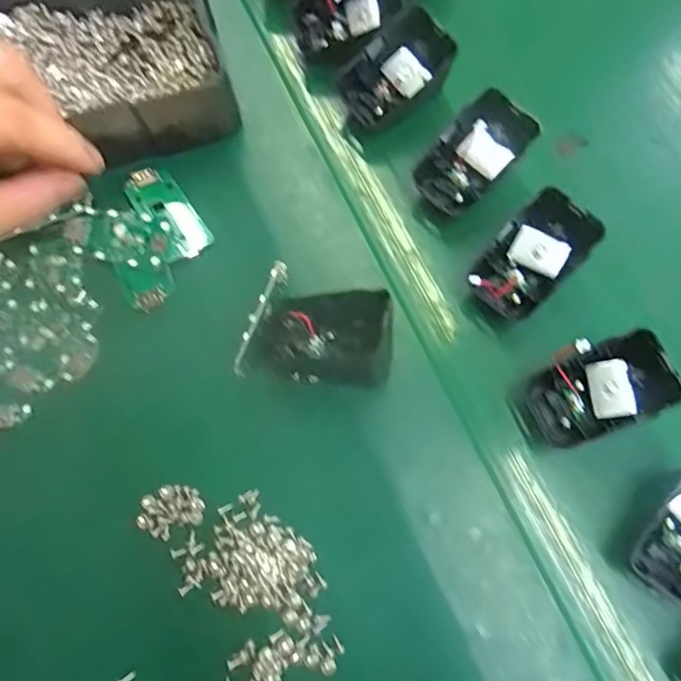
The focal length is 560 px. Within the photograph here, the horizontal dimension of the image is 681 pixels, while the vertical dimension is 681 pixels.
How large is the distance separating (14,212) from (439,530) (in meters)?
0.256

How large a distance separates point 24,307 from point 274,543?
0.657 feet

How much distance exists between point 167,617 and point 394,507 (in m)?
0.173

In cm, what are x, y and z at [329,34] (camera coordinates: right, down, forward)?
(-0.7, -19.6, 38.0)

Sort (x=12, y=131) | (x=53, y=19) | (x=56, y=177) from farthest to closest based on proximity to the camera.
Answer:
(x=53, y=19)
(x=56, y=177)
(x=12, y=131)

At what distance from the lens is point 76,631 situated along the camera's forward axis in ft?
1.106

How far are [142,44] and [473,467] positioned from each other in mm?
336

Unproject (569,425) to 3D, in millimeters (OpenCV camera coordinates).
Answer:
(122, 45, 294)

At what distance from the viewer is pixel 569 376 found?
0.996 feet

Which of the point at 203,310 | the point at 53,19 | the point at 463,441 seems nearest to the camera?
the point at 463,441

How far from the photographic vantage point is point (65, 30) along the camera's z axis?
37.5cm

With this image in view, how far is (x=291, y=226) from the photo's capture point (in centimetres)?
34.3

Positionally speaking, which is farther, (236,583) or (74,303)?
(74,303)

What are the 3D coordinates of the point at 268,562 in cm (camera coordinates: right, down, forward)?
(-3.7, 11.4, 28.2)

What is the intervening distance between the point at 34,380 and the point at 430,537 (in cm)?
23.4

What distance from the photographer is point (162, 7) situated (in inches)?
15.33

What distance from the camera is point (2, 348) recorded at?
324 millimetres

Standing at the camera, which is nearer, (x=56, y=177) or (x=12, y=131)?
(x=12, y=131)

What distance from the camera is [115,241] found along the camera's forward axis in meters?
0.340

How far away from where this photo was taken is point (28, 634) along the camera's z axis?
33.0 centimetres

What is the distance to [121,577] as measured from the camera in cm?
35.2

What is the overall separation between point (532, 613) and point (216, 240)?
270mm

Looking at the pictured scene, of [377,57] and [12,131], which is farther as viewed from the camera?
[377,57]
